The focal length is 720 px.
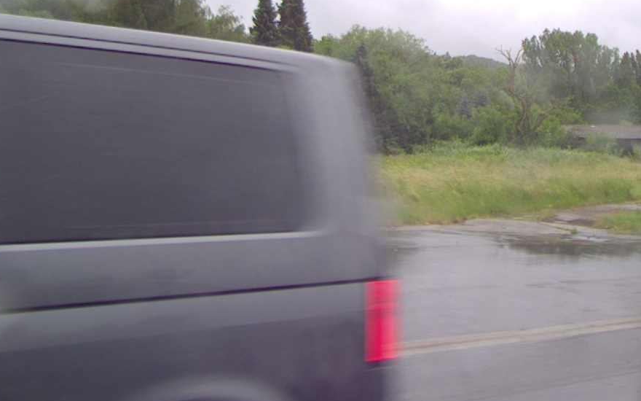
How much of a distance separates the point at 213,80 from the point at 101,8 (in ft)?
32.3

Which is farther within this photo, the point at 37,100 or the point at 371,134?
the point at 37,100

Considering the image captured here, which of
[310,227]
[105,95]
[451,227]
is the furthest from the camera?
[105,95]

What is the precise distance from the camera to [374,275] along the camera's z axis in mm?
2582

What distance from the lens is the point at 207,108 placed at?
60409 millimetres

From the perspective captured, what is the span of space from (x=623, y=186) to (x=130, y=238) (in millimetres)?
30907

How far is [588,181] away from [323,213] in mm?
26651

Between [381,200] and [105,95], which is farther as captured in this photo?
[105,95]

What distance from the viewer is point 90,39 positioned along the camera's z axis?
5485cm

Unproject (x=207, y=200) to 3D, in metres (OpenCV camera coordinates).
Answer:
(-0.56, 0.00, 3.70)

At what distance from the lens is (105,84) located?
55.3 m

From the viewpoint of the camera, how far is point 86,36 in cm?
5986

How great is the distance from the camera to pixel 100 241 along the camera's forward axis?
2116 mm

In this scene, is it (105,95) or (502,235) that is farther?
(105,95)

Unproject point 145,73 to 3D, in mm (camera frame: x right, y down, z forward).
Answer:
(-13320, -9419, 56093)

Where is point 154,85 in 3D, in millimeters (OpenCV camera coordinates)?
(-12449, -8380, 55449)

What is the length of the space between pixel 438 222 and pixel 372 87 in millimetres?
70773

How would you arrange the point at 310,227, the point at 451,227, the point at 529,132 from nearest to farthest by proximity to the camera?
the point at 310,227, the point at 451,227, the point at 529,132

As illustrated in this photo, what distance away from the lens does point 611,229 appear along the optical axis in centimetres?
1550

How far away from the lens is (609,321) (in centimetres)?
695

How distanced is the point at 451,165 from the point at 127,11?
56988 millimetres

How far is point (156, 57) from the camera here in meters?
55.6

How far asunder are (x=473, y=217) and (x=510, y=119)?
75633 millimetres
